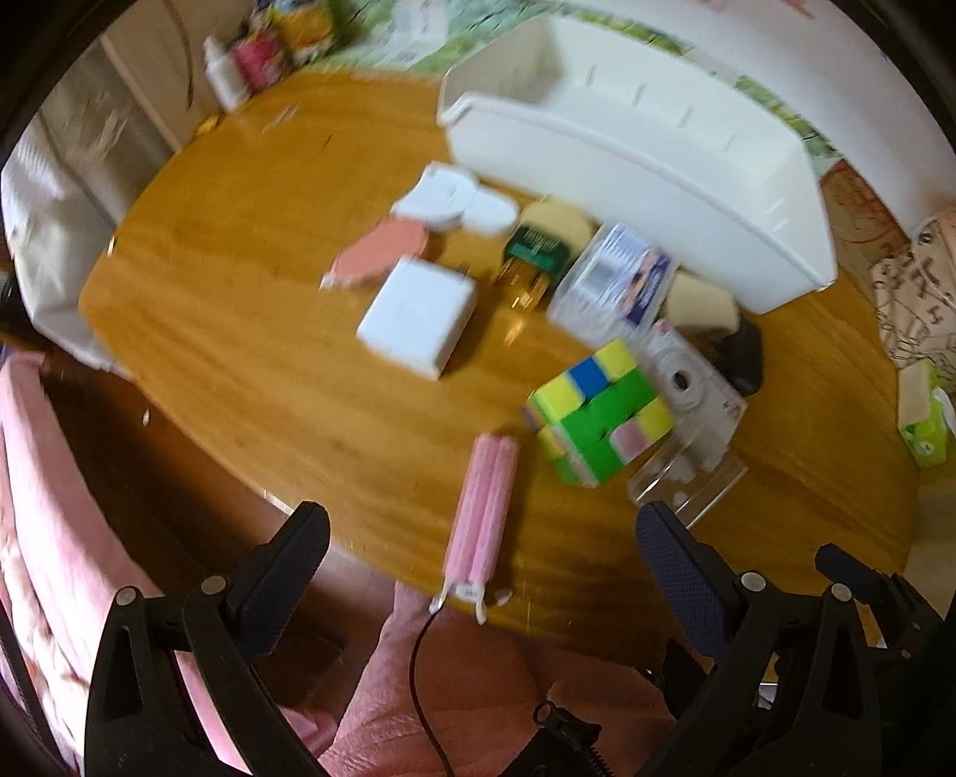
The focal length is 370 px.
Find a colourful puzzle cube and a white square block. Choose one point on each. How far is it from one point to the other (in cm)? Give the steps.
Colourful puzzle cube: at (598, 413), depth ≈ 16.8 cm
White square block: at (416, 319), depth ≈ 21.2 cm
Difference across the image ≈ 10.9 cm
Depth difference = 21.2 - 16.8 = 4.4 cm
Straight-line distance = sqrt(difference across the image^2 + depth difference^2) = sqrt(10.9^2 + 4.4^2) = 11.8 cm
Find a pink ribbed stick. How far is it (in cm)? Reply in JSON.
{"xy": [502, 476], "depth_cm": 19.5}
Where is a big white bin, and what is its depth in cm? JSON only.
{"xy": [569, 109], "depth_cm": 29.1}
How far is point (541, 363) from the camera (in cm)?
23.9
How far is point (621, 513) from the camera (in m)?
0.222
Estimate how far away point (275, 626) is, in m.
0.068
